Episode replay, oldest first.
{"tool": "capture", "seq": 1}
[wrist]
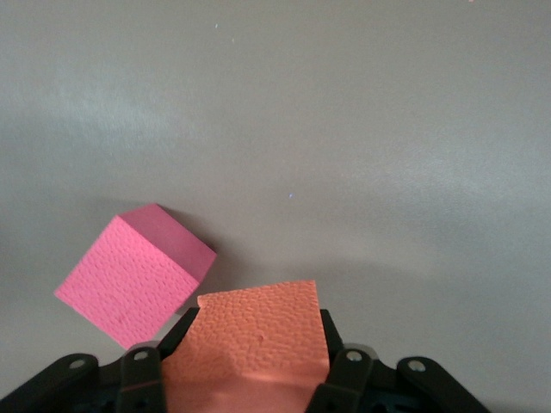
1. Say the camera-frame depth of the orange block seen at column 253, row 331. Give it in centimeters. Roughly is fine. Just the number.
12
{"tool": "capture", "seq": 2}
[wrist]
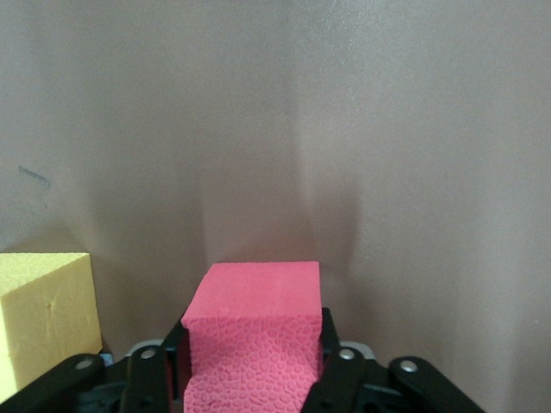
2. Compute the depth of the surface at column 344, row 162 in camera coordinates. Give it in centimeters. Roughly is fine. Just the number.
17
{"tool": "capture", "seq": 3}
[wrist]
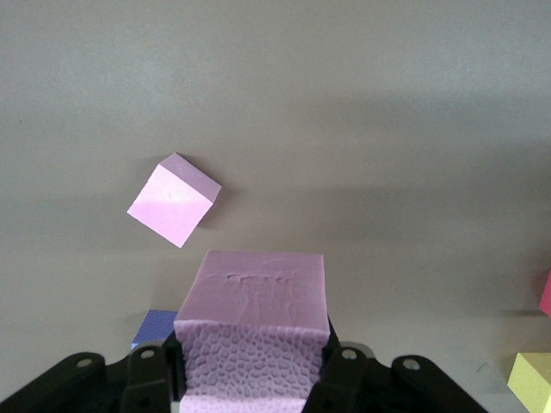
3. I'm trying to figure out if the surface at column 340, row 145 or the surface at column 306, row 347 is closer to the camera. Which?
surface at column 306, row 347
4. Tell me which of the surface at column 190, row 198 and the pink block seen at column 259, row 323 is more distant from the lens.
surface at column 190, row 198
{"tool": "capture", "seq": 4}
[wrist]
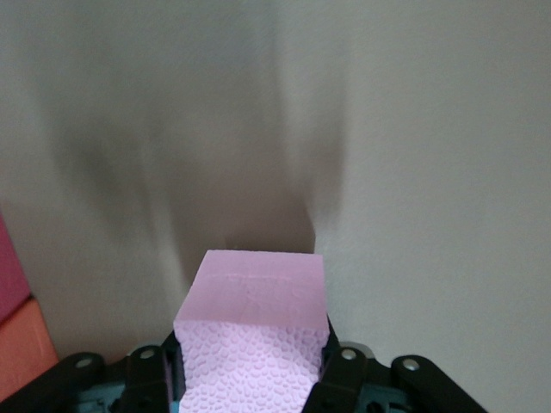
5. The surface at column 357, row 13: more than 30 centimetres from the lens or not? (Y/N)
N
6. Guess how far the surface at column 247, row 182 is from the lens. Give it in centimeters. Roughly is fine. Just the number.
17
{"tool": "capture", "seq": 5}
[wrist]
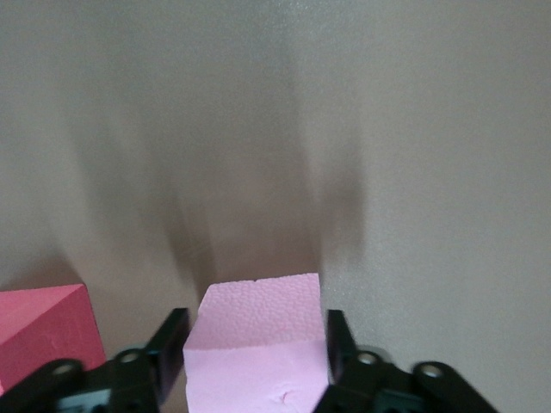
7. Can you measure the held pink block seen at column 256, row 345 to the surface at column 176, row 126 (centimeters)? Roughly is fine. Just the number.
11
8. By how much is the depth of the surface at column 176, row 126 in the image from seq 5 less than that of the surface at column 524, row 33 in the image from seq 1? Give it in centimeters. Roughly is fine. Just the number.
6
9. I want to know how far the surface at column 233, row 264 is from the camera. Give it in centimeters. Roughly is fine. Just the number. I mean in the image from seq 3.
15
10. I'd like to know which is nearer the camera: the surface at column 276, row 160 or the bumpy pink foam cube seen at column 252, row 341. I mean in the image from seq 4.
bumpy pink foam cube seen at column 252, row 341
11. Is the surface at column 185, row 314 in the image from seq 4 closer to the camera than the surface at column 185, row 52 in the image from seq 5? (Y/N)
Y
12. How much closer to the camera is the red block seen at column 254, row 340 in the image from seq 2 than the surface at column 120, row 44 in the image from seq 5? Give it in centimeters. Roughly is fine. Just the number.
4
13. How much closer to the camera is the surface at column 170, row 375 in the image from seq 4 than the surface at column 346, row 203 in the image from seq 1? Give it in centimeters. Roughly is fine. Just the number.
14
